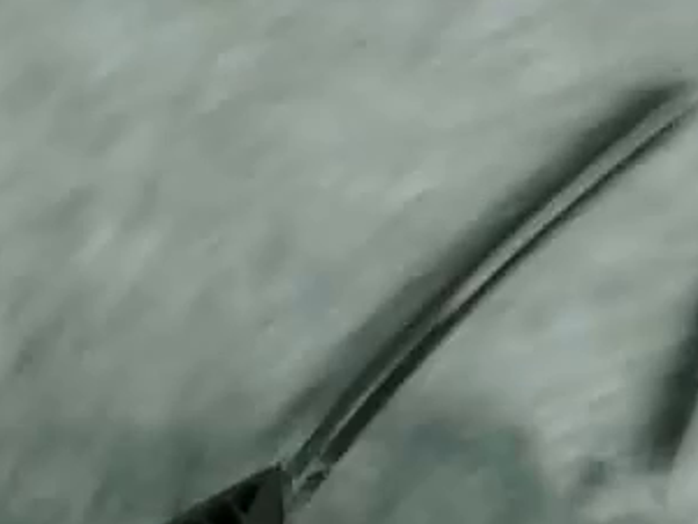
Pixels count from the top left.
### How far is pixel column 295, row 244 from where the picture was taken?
5.2 in

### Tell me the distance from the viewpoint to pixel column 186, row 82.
5.3 in

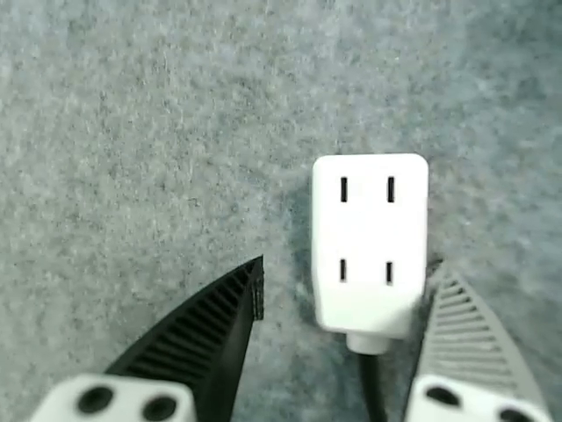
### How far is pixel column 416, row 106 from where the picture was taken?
4.0 in

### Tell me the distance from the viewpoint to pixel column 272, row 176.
4.6 in

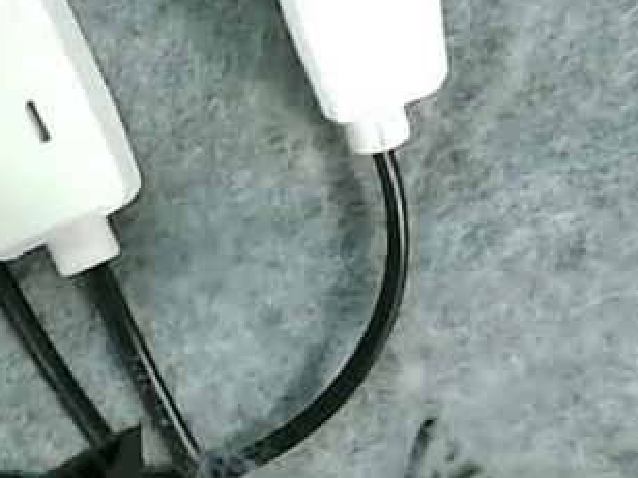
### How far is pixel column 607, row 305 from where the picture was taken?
6.7 in

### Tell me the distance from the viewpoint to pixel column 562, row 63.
6.4 in

